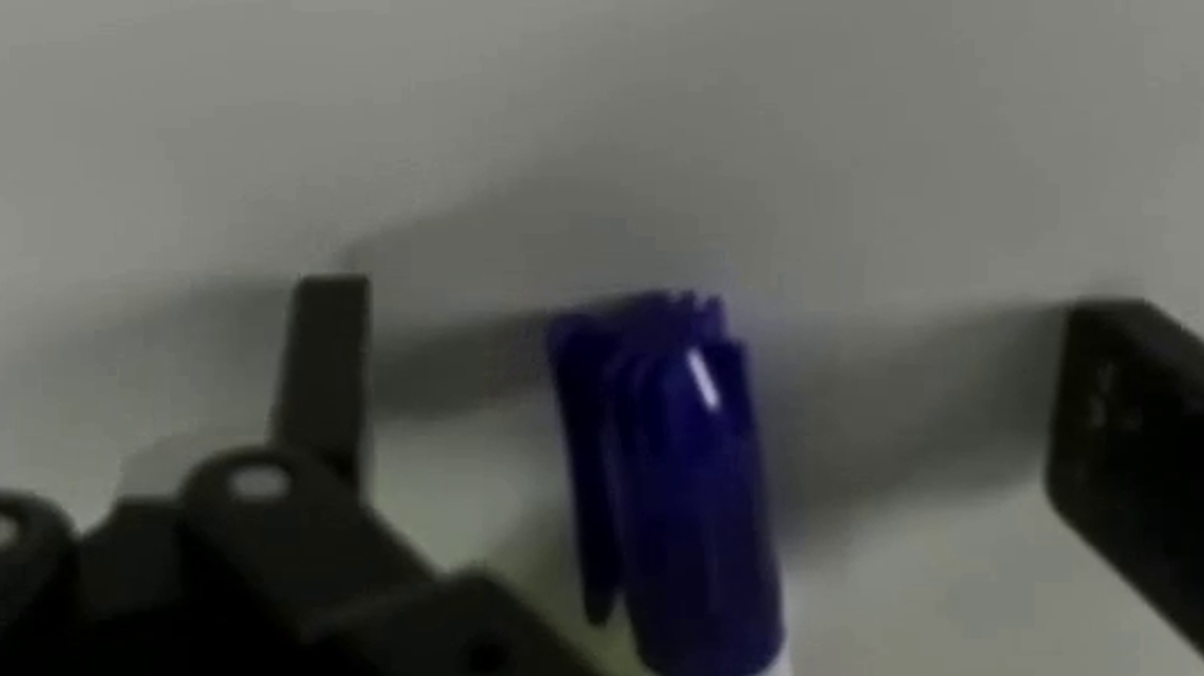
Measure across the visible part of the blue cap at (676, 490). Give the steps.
Physical span: about 1.9 cm
Endpoints: (574, 506), (763, 478)
Apparent span = sqrt((763 - 574)^2 + (506 - 478)^2) = 191 px
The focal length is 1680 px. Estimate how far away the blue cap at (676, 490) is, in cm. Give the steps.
Distance from the camera = focal length * physical span / apparent span = 1680 * 1.9 / 191 = 16.7 cm
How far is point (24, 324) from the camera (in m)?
0.17
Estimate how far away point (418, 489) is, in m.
0.18
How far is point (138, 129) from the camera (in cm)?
16.3
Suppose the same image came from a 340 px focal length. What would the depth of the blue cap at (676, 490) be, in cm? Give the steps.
Distance from the camera = focal length * physical span / apparent span = 340 * 1.9 / 191 = 3.4 cm
